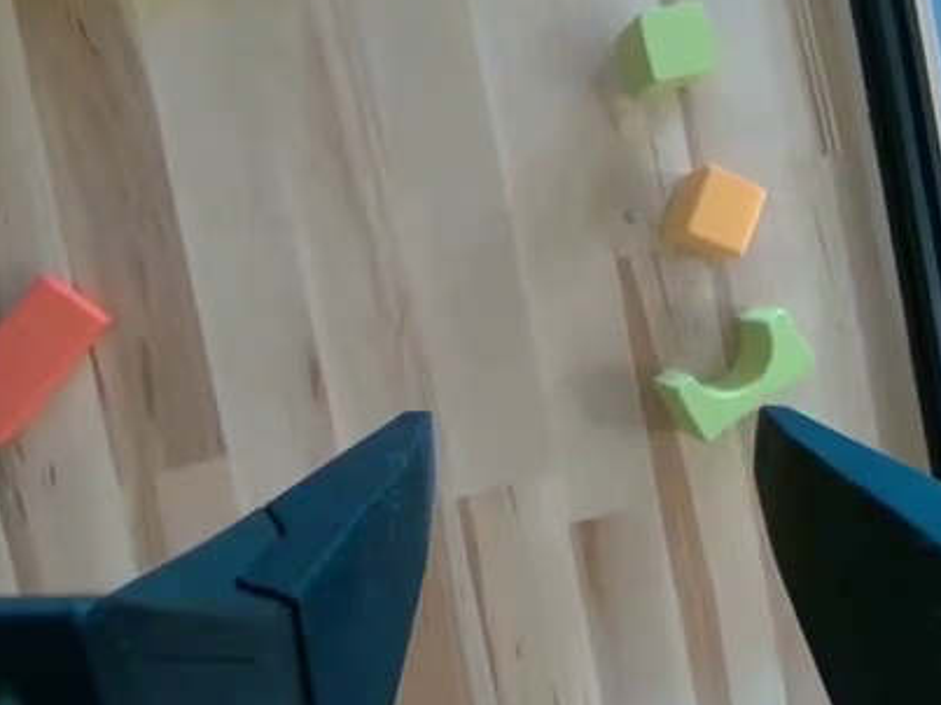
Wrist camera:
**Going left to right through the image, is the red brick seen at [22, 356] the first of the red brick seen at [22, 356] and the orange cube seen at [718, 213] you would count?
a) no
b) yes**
b

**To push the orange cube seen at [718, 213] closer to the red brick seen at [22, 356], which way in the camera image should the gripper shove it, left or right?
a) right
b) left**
b

